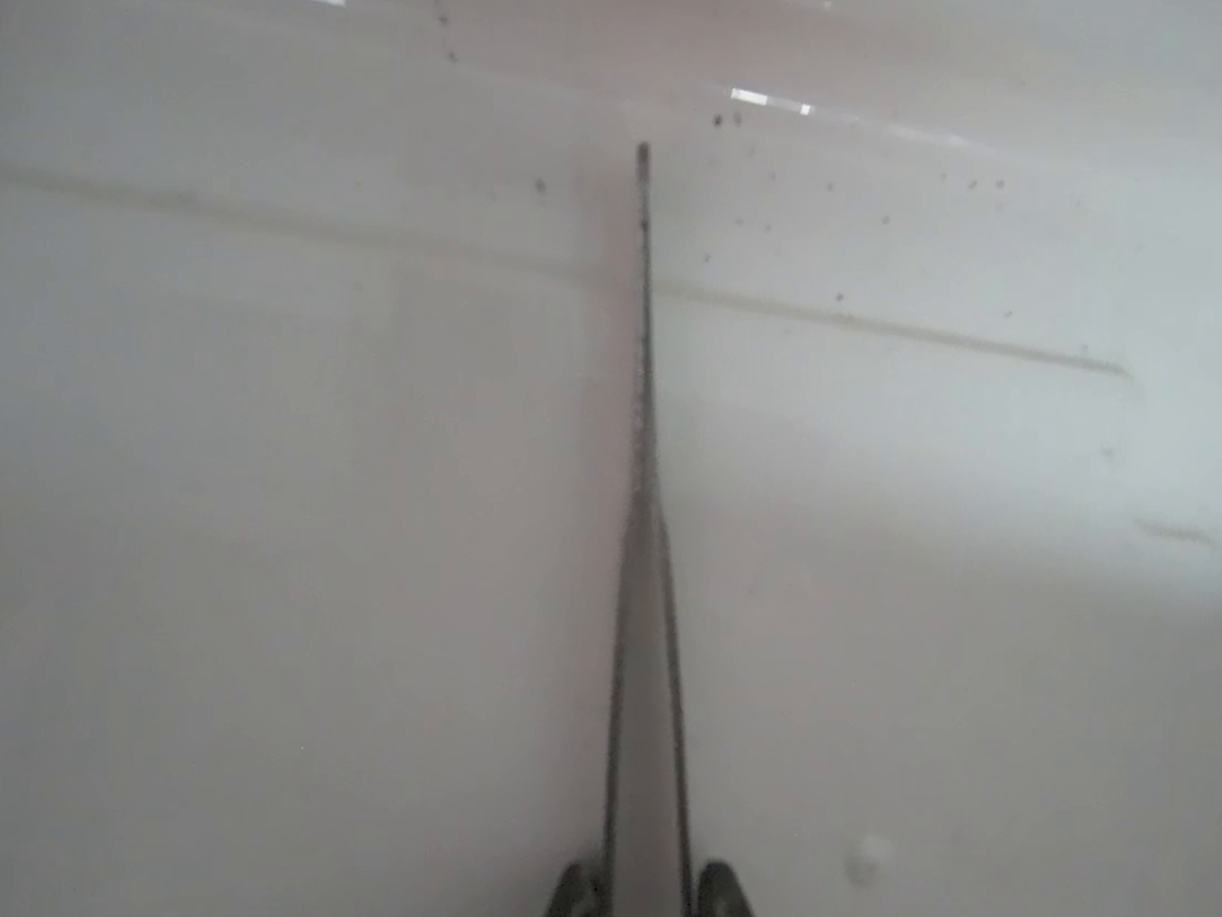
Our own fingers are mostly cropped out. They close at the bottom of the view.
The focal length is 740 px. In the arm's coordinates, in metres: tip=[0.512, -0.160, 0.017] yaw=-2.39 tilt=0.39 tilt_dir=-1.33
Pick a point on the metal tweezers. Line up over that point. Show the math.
Metal tweezers: at (645, 509)
Going straight down, the gripper lands at: (636, 909)
Gap right in the picture ≈ 0.002 m
Gap up in the picture ≈ 0.047 m
Picture right, in the arm's axes = (cos(yaw), sin(yaw)) = (cos(-2.39), sin(-2.39)) = (-0.731, -0.683)
Picture up, in the arm's axes = (-sin(yaw), cos(yaw)) = (0.683, -0.731)
Move = gap right · picture right + gap up · picture up = 0.002 · (-0.731, -0.683) + 0.047 · (0.683, -0.731) = (0.031, -0.036) m
New position = tip + move = (0.512, -0.160) + (0.031, -0.036) = (0.543, -0.196) m
Length of the move = √(0.031² + (-0.036)²) = 0.048 m
Already lined up (within 0.02 m)? 0.048 ≥ 0.02, so no
